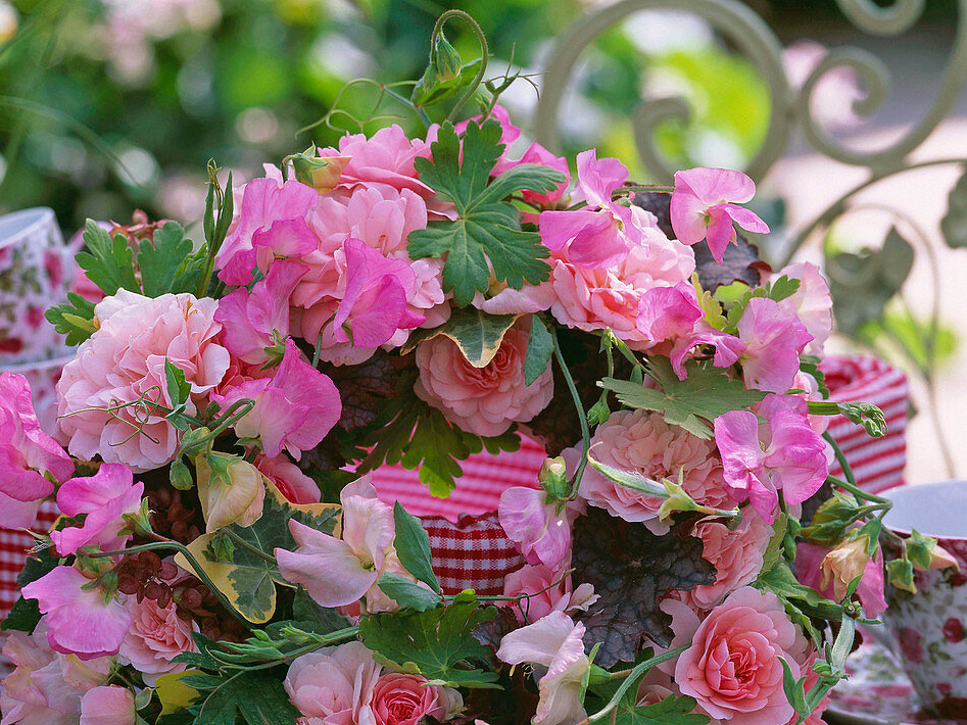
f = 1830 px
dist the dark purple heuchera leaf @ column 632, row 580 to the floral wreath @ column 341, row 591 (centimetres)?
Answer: They're about 10.8 cm apart.
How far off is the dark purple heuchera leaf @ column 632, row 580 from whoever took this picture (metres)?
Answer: It's 0.653 m away.
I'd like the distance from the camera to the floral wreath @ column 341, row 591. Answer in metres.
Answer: Somewhere near 0.618 m.
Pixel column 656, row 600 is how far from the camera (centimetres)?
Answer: Somewhere near 64.7 cm.
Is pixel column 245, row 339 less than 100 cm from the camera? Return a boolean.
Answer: true
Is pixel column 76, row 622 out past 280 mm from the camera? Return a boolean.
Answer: true
